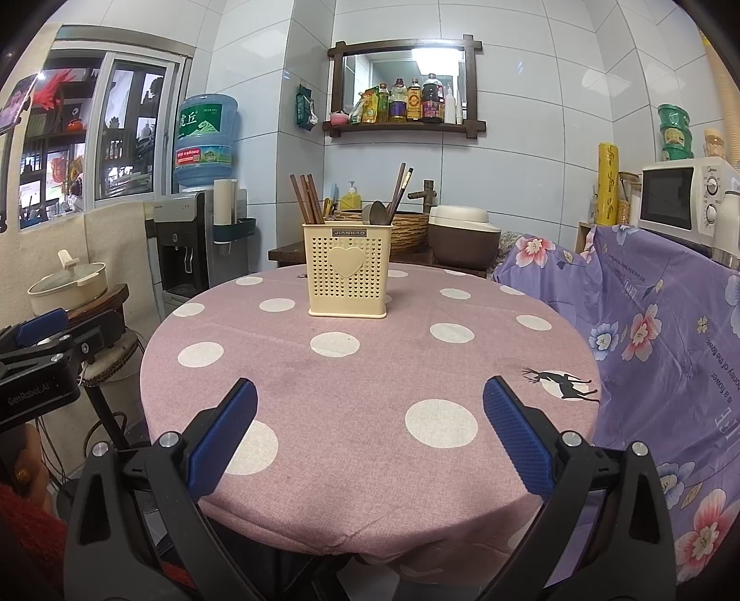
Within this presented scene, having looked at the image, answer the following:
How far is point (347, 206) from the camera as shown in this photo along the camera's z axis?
1290mm

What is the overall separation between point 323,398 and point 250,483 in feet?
0.413

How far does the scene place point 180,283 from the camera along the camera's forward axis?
1.026 metres

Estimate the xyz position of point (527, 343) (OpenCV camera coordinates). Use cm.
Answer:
(25.0, 7.1, 39.7)

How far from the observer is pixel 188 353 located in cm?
34.0

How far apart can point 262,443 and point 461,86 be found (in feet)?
4.846

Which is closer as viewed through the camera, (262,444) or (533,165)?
(262,444)

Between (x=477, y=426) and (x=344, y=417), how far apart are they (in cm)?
13.0

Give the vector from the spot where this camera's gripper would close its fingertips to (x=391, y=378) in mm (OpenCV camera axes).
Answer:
(24, 56, 192)

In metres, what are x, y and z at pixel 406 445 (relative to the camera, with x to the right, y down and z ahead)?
(0.032, 0.128, 0.223)

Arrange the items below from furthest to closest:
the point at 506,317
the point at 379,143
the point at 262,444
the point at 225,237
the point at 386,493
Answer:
the point at 379,143, the point at 225,237, the point at 506,317, the point at 262,444, the point at 386,493

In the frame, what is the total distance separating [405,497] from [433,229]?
2.581ft

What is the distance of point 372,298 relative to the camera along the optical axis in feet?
1.547

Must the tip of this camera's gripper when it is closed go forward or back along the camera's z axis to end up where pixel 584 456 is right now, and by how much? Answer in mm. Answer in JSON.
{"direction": "back", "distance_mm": 76}

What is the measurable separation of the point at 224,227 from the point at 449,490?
3.324 ft

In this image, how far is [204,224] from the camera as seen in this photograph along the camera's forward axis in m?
0.882

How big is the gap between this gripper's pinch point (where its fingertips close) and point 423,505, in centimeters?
12.5

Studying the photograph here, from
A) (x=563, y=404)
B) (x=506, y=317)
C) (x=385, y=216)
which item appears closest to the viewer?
(x=563, y=404)

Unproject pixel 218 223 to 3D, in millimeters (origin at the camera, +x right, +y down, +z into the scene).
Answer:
(-545, -271, 895)

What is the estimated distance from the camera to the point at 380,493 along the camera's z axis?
0.576 ft

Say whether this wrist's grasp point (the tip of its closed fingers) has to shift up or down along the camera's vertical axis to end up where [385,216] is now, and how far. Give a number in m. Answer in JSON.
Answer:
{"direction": "up", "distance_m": 0.174}

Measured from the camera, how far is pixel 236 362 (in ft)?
1.090

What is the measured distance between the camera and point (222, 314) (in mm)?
475

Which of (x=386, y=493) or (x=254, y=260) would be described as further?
(x=254, y=260)

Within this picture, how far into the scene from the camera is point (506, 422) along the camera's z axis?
0.090 m

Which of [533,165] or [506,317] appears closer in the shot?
[506,317]

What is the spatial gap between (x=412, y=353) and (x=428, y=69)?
1.373m
